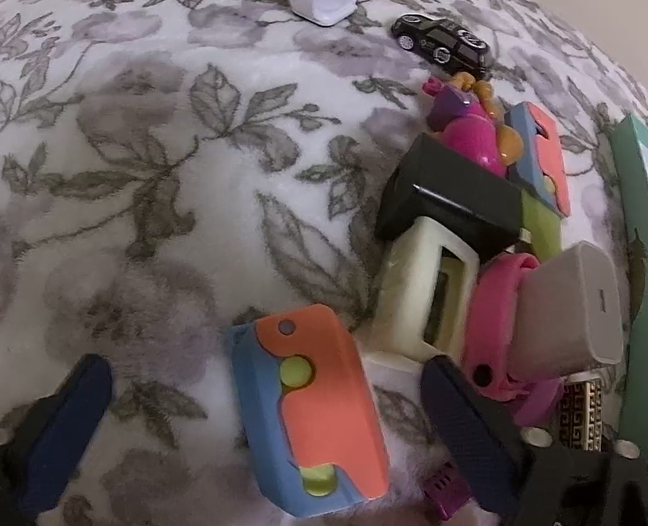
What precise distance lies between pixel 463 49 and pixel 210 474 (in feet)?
0.84

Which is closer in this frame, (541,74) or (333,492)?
(333,492)

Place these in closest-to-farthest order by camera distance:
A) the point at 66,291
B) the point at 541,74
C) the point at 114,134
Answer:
the point at 66,291 < the point at 114,134 < the point at 541,74

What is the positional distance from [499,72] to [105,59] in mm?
264

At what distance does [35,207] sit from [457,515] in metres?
0.23

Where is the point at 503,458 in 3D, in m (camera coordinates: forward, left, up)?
(0.069, -0.042, -0.043)

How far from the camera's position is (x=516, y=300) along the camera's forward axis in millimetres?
128

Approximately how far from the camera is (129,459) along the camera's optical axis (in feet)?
0.36

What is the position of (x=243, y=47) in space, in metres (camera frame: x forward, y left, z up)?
(0.190, 0.043, 0.126)

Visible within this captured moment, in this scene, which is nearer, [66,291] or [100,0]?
[66,291]

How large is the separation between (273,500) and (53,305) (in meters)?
0.11

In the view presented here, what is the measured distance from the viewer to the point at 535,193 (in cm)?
16.5

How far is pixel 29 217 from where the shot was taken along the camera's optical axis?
0.431 feet

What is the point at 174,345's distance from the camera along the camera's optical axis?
0.13 m

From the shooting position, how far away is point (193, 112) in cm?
16.6

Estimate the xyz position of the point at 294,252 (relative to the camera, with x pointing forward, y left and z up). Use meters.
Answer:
(0.150, 0.012, 0.004)

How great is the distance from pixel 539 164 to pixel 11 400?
268 mm

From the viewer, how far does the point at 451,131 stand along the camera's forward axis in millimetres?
156

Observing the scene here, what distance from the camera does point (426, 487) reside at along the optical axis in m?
0.12

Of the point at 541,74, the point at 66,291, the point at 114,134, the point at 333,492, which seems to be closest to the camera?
the point at 333,492

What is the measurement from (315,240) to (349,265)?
0.02m

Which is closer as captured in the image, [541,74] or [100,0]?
[100,0]

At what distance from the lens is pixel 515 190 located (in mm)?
138
